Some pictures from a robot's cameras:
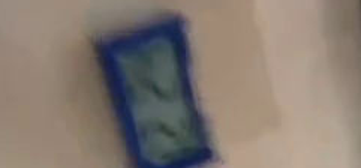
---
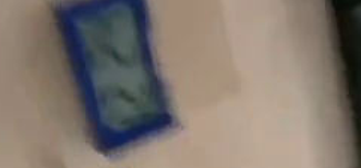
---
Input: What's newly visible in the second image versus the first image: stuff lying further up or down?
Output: down
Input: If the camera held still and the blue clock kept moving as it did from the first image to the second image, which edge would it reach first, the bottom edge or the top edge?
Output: the top edge
